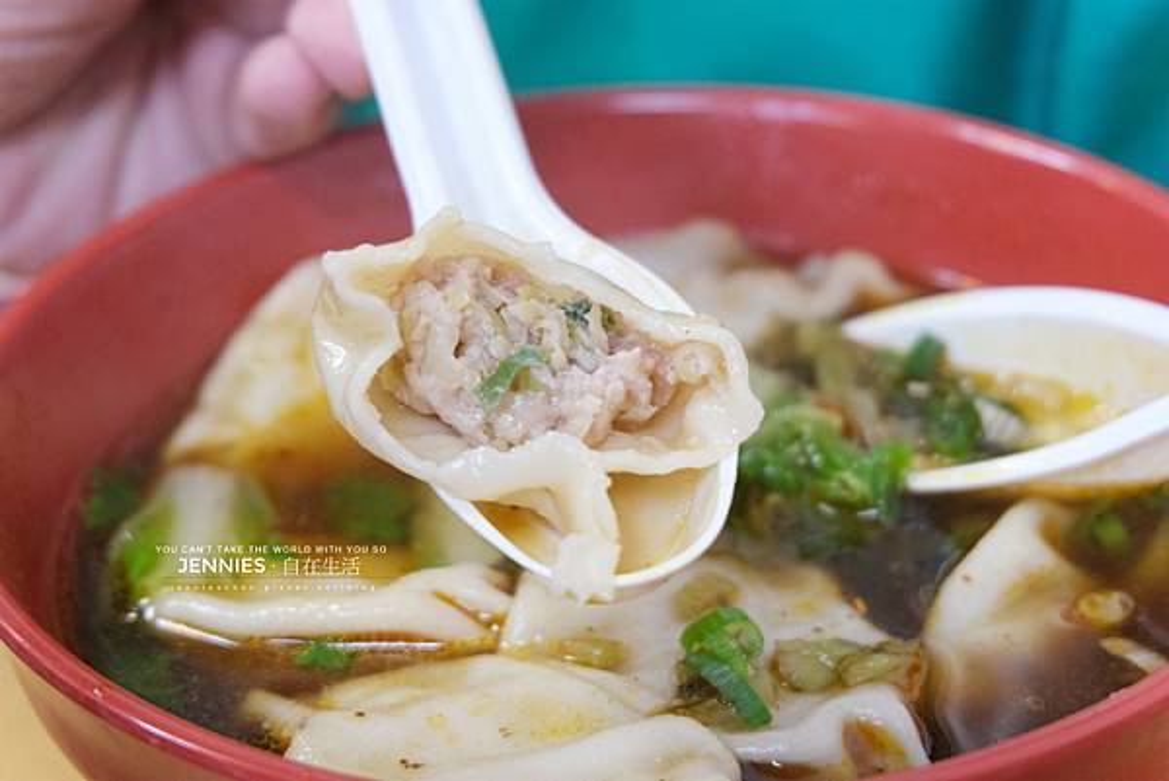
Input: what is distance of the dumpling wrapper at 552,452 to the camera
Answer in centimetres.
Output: 24.1 centimetres.
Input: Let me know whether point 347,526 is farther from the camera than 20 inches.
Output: No.
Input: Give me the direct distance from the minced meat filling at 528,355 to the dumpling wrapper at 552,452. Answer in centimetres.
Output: 1.4 centimetres.
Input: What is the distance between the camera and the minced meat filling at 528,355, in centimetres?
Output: 24.9 centimetres.
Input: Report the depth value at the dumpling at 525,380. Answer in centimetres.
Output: 24.9 centimetres.
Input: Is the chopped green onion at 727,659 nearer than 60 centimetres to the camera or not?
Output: Yes.
